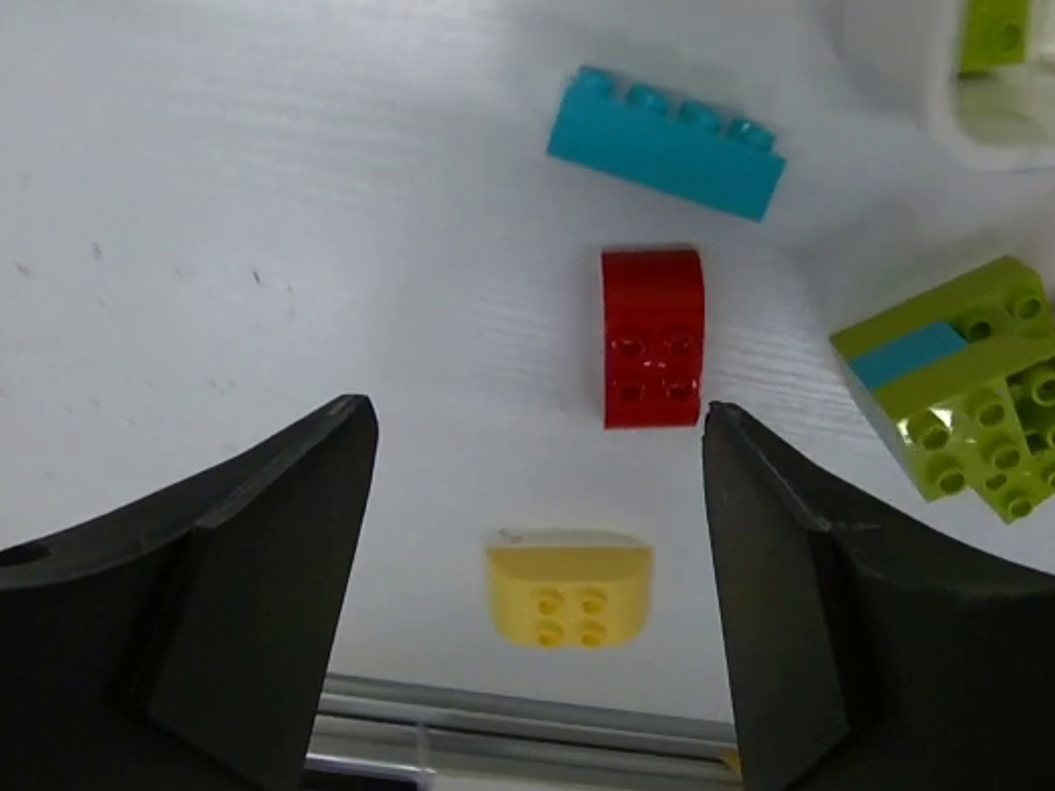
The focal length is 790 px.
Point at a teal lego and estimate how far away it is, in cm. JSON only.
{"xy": [695, 151], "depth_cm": 21.2}
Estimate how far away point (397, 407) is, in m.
0.28
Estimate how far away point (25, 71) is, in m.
0.23
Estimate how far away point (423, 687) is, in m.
0.33
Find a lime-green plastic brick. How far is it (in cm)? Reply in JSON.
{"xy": [995, 31], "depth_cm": 20.9}
